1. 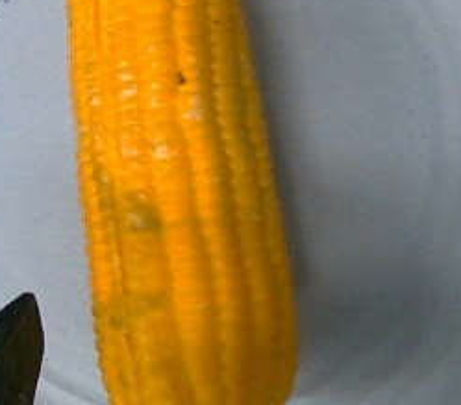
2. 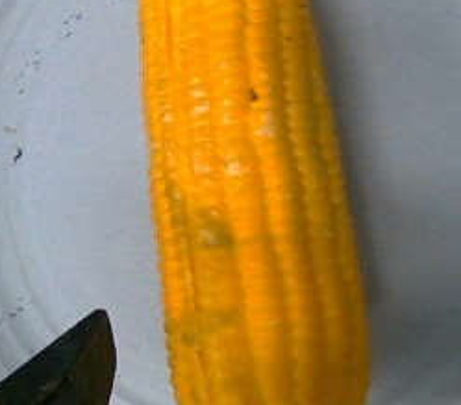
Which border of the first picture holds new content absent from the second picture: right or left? right
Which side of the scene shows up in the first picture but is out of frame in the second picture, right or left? right
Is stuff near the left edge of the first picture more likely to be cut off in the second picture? no
